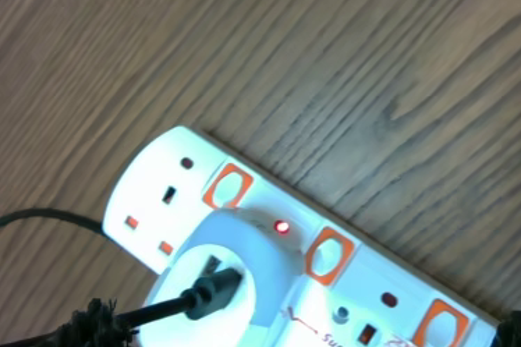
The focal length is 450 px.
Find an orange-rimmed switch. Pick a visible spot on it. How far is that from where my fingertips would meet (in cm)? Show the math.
Where the fingertips would meet: pixel (318, 332), depth ~ 9.5 cm
Orange-rimmed switch: pixel (442, 329), depth ~ 17.8 cm
Ahead = object depth - fingertip depth = 17.8 - 9.5 = 8.3 cm
Right of the fingertips ~ 4.9 cm
Down from the fingertips ~ 2.9 cm
Total distance = sqrt(ahead**2 + right**2 + down**2) = sqrt(8.3**2 + 4.9**2 + 2.9**2) = 10.1 cm
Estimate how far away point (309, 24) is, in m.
0.224
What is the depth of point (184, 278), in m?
0.169
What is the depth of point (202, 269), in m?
0.168
